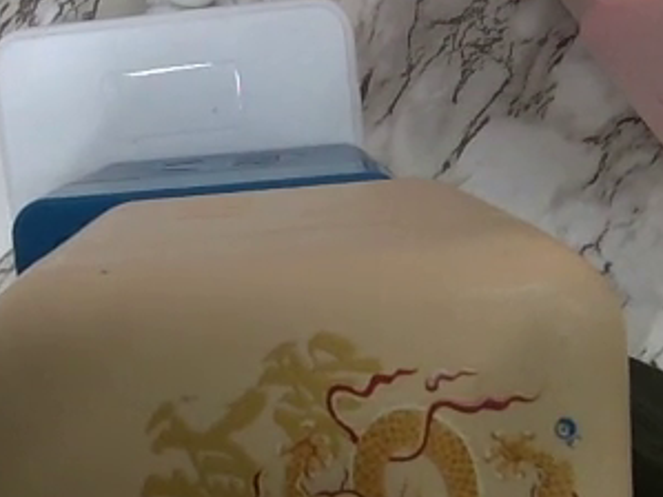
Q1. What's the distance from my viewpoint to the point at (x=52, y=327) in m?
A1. approximately 0.070 m

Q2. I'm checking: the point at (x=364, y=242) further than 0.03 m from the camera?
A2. yes

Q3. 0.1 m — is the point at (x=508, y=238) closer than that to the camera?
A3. yes

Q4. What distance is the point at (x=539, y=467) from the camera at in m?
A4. approximately 0.070 m

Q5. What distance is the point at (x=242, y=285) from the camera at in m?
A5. approximately 0.070 m

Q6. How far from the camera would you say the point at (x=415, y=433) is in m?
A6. approximately 0.070 m

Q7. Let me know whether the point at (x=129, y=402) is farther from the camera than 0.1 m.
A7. no

